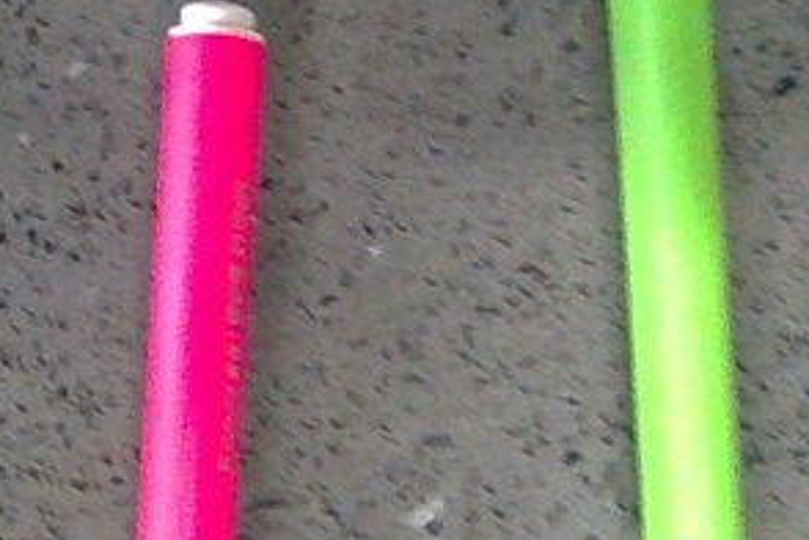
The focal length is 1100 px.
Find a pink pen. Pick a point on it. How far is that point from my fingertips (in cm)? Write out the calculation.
Where the fingertips would meet: pixel (390, 389), depth ~ 10.0 cm
Pink pen: pixel (213, 73), depth ~ 16.9 cm
Forward = object depth - fingertip depth = 16.9 - 10.0 = 6.9 cm
Right of the fingertips ~ -2.2 cm
Down from the fingertips ~ -3.3 cm
Straight-line distance = sqrt(forward**2 + right**2 + down**2) = sqrt(6.9**2 + (-2.2)**2 + (-3.3)**2) = 8.0 cm
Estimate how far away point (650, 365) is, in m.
0.166
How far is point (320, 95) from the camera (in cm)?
18.1
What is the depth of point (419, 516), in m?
0.174
